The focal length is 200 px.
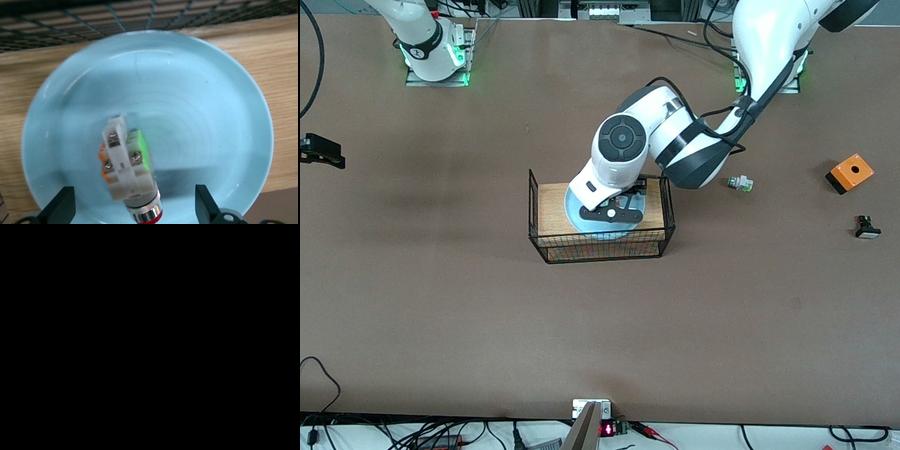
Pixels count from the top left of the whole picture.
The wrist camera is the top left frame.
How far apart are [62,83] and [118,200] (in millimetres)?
86

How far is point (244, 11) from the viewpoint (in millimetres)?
108

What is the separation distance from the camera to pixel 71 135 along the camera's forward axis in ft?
0.52

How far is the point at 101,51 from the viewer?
130 mm

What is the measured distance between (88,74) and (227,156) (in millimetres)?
131

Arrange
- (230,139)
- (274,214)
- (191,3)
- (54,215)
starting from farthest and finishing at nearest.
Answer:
(274,214) → (230,139) → (54,215) → (191,3)

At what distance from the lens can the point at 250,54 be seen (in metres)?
0.15

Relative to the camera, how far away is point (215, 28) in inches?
5.75

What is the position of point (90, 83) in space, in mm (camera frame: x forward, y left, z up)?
(146, 42, 20)

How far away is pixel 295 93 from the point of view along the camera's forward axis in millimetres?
165

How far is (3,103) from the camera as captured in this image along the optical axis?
0.496 ft

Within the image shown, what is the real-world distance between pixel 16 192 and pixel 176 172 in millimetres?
139

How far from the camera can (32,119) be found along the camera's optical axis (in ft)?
0.45

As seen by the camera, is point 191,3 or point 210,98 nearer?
point 191,3

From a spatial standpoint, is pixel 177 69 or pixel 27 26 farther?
pixel 177 69

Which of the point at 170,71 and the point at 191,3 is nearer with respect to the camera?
the point at 191,3

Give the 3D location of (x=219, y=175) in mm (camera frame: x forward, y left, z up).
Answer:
(179, -63, -56)

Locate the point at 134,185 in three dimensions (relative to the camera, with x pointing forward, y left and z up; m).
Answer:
(0.133, 0.009, -0.048)

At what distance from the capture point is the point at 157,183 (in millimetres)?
179

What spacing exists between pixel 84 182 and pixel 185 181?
8.7 centimetres

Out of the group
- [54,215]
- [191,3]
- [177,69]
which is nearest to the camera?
[191,3]

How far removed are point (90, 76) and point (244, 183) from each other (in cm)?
15.3

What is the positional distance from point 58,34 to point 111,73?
4.9 centimetres
